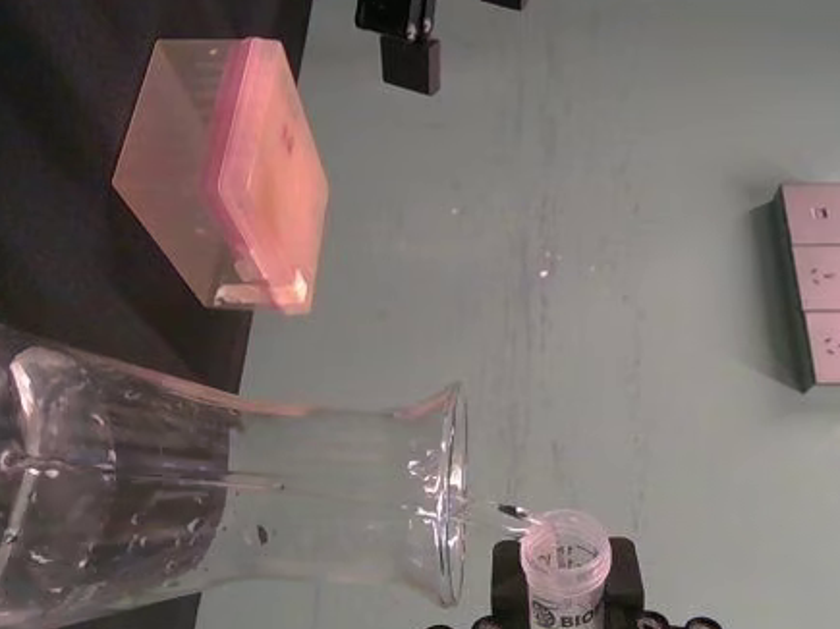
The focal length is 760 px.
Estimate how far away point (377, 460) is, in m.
0.138
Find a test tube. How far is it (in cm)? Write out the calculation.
Location: (564, 546)
Edges: (532, 613), (601, 613)
Size in the image = 601 - 532 = 69 px
Physical size ~ 1.3 cm
Distance from the camera = focal length * physical size / size in the image = 760 * 1.3 / 69 = 14.3 cm
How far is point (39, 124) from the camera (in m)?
0.258
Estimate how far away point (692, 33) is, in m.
1.023
